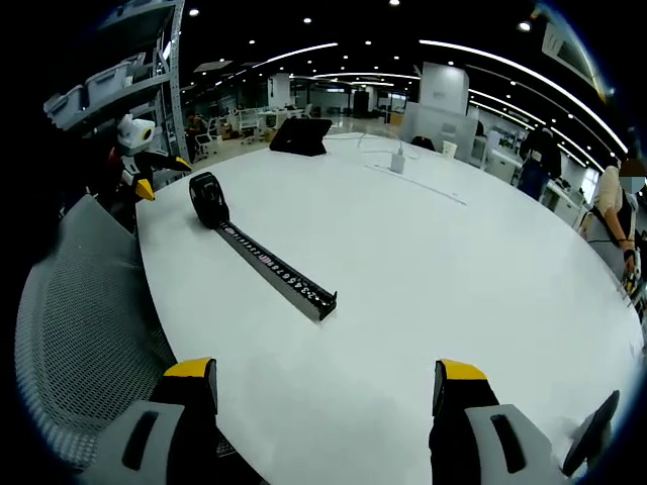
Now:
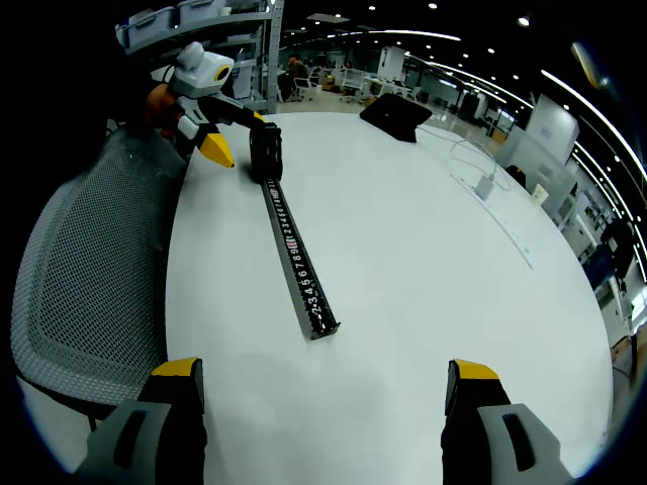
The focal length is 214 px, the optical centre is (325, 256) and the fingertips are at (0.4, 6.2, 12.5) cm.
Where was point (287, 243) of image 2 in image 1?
[261, 260]
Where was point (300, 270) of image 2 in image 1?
[283, 274]
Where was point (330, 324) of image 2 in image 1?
[328, 299]
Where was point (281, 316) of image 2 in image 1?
[280, 313]
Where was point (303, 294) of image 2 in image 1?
[295, 289]
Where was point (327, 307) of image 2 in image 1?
[319, 289]
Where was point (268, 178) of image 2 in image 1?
[219, 221]
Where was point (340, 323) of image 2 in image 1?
[334, 294]
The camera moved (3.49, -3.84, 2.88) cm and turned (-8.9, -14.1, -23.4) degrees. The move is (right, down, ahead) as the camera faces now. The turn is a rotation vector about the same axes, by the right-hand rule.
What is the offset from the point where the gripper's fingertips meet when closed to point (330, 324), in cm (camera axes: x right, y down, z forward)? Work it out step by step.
Same point in image 1: (328, 299)
Lens distortion: small
With the camera's turn undone = (328, 299) rotated by (8.9, 14.1, 23.4) degrees = (369, 275)
Parallax in y = 275 - 324 = -49 px
Pixels from centre = 275 - 256 = 19 px
Depth = (focal length * move down - pixels from centre * move ahead) / parallax = (214 * (-3.84) - 19 * 2.88) / (-49) = (-821.76 - 54.72) / (-49) = -876.48 / (-49) = 17.9 cm
Right of the camera ≈ 0.4 cm
Down from the camera ≈ 5.9 cm
Offset = (right, down, depth) - fingertips = (0.4, 5.9, 17.9) - (0.4, 6.2, 12.5) = (0.0, -0.3, 5.4) cm
If I closed now, would that point be between the fingertips? no
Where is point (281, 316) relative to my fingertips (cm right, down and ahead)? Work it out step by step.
Same point in image 1: (280, 313)
Lens distortion: small
With the camera's turn undone = (280, 313) rotated by (8.9, 14.1, 23.4) degrees = (321, 267)
Parallax in y = 267 - 316 = -49 px
Pixels from centre = 267 - 256 = 11 px
Depth = (focal length * move down - pixels from centre * move ahead) / parallax = (214 * (-3.84) - 11 * 2.88) / (-49) = (-821.76 - 31.68) / (-49) = -853.44 / (-49) = 17.4 cm
Right of the camera ≈ -3.7 cm
Down from the camera ≈ 5.1 cm
Offset = (right, down, depth) - fingertips = (-3.7, 5.1, 17.4) - (0.4, 6.2, 12.5) = (-4.1, -1.1, 4.9) cm
If I closed now, would that point be between the fingertips? no
